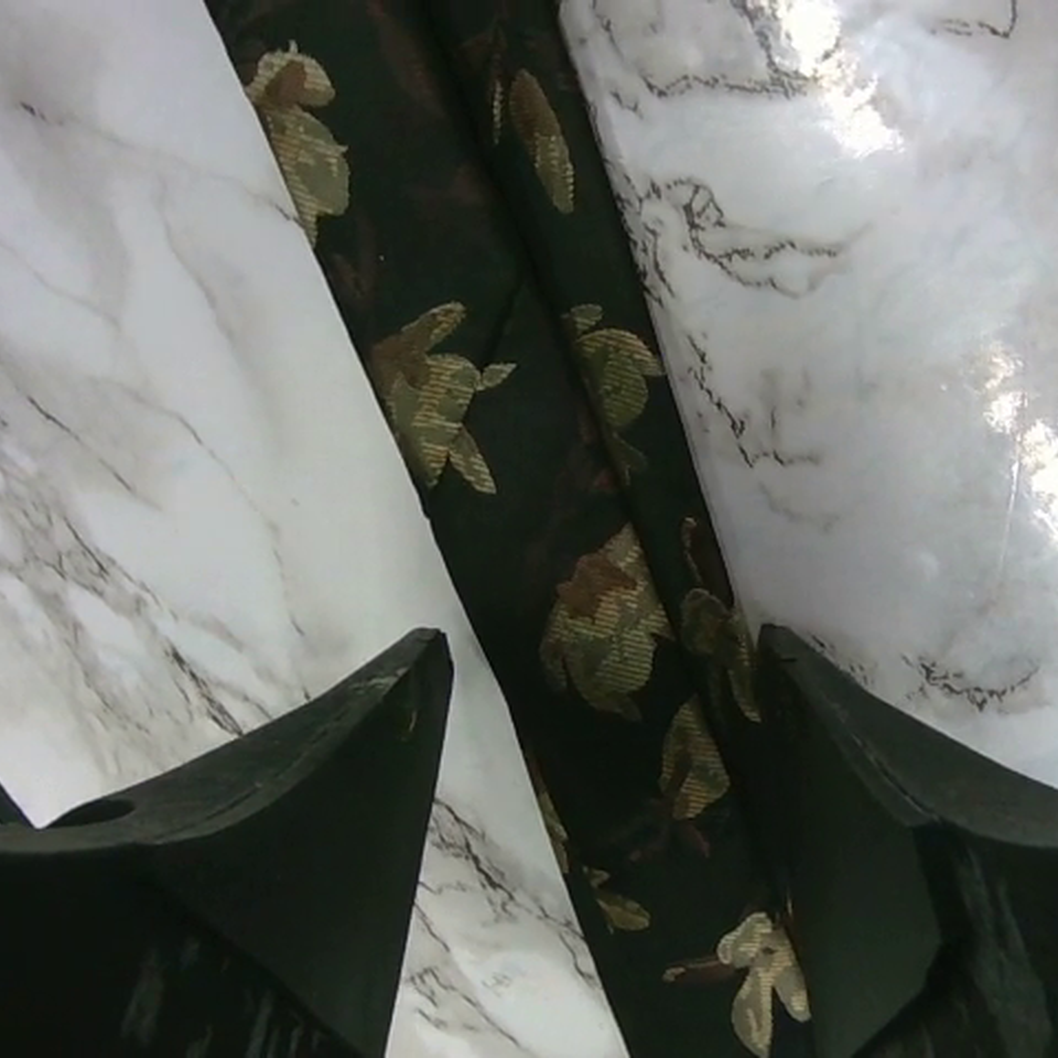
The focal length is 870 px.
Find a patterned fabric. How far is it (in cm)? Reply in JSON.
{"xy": [426, 126], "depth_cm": 12.3}
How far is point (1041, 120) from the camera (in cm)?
11.9
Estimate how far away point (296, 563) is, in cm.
16.5
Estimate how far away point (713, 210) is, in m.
0.131
